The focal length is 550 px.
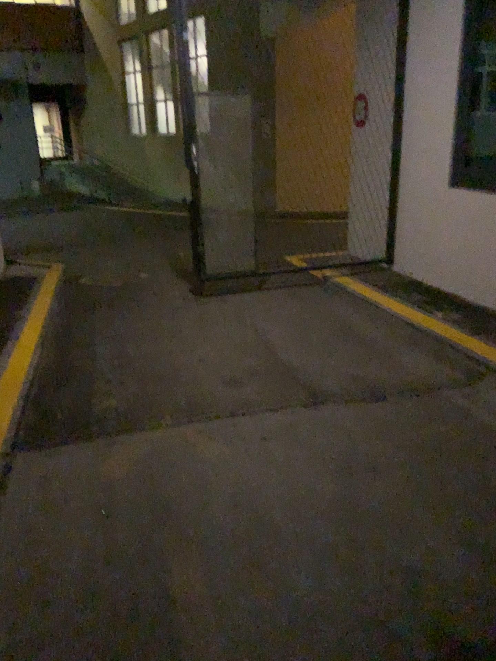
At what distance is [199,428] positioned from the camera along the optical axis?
3.10 meters

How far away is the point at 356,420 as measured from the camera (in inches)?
122

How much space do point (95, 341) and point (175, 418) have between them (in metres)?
1.55

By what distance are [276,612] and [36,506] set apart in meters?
1.24

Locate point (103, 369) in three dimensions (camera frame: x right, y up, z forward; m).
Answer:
(-1.04, -0.33, 3.95)

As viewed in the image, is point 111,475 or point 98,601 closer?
point 98,601

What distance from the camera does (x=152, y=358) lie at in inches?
161

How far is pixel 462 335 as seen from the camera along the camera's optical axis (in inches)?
164

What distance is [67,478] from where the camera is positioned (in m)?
2.66

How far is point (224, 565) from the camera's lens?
202 centimetres

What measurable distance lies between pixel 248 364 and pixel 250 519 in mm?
1750

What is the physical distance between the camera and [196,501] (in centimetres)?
241

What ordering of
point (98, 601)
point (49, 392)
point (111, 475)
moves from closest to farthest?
point (98, 601) → point (111, 475) → point (49, 392)

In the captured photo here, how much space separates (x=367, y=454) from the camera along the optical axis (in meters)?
2.73

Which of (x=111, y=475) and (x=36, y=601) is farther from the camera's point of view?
(x=111, y=475)

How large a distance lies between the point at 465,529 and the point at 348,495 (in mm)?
483

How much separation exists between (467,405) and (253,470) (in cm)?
144

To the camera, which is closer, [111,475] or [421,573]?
[421,573]

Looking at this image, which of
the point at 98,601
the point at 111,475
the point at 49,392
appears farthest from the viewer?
the point at 49,392

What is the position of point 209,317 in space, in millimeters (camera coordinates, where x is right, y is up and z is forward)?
(-341, 51, 4949)

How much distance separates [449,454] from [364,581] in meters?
1.02

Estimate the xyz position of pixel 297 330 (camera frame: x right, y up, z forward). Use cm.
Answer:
(42, -6, 456)

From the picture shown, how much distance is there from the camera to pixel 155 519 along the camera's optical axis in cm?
231
